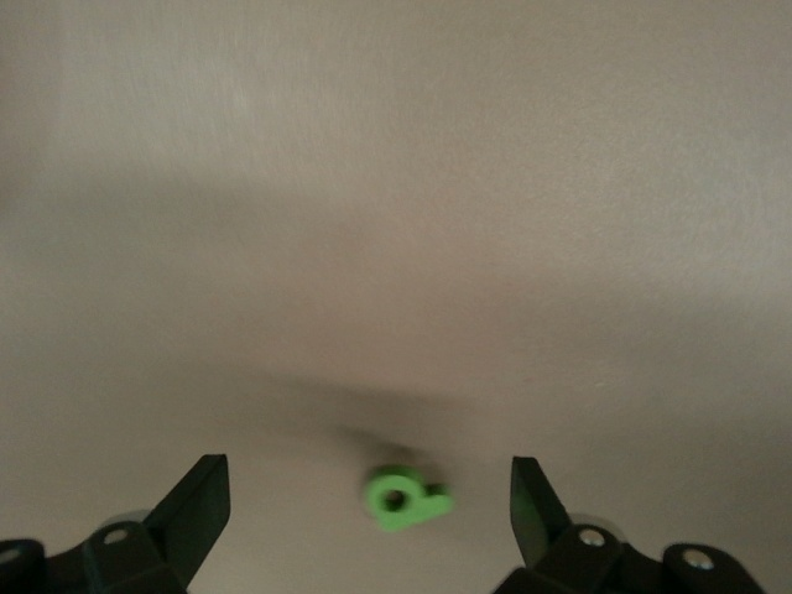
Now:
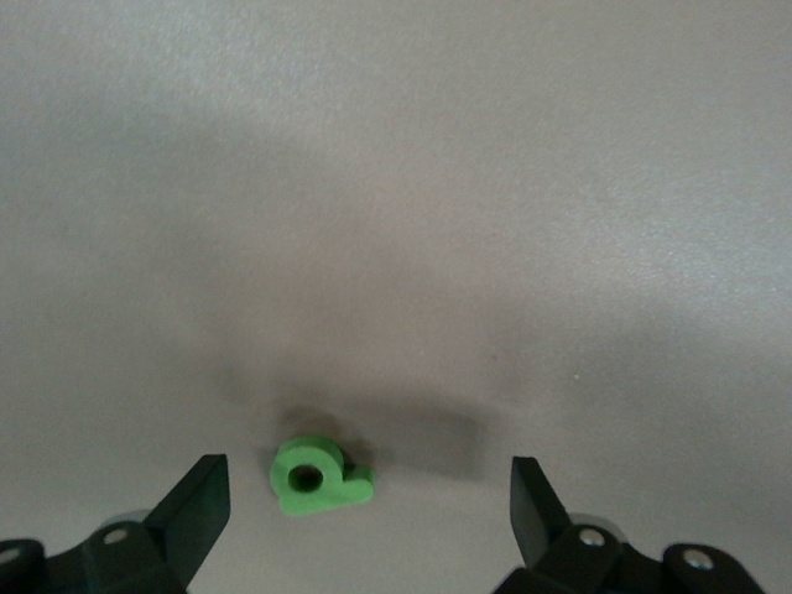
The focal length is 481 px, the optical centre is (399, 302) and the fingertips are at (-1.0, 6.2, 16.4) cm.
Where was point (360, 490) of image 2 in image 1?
[442, 504]
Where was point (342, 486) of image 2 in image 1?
[425, 503]
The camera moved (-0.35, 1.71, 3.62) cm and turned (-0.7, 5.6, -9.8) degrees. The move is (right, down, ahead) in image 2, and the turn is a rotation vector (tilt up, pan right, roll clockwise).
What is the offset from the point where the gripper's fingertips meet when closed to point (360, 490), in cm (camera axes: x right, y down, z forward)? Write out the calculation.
Match in image 1: (442, 504)
Lens distortion: small
Without the rotation = (442, 504) rotated by (0.7, -5.6, 9.8) degrees = (361, 497)
Disparity in y = 497 - 490 = 7 px, too small to triangulate
Depth ≈ 15.7 cm
Right of the camera = (x - centre x) * depth / focal length = (360 - 399) * 15.7 / 481 = -1.3 cm
Down from the camera = (y - centre y) * depth / focal length = (490 - 302) * 15.7 / 481 = 6.1 cm
Offset = (right, down, depth) - fingertips = (-1.3, 6.1, 15.7) - (-1.0, 6.2, 16.4) = (-0.3, -0.1, -0.7) cm
Between the fingers? yes
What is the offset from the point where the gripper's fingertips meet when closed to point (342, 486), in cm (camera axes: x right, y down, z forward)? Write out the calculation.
Match in image 1: (425, 503)
Lens distortion: small
Without the rotation = (425, 503) rotated by (0.7, -5.6, 9.8) degrees = (344, 494)
Disparity in y = 494 - 486 = 8 px, too small to triangulate
Depth ≈ 15.7 cm
Right of the camera = (x - centre x) * depth / focal length = (342 - 399) * 15.7 / 481 = -1.9 cm
Down from the camera = (y - centre y) * depth / focal length = (486 - 302) * 15.7 / 481 = 6.0 cm
Offset = (right, down, depth) - fingertips = (-1.9, 6.0, 15.7) - (-1.0, 6.2, 16.4) = (-0.9, -0.2, -0.7) cm
Between the fingers? yes
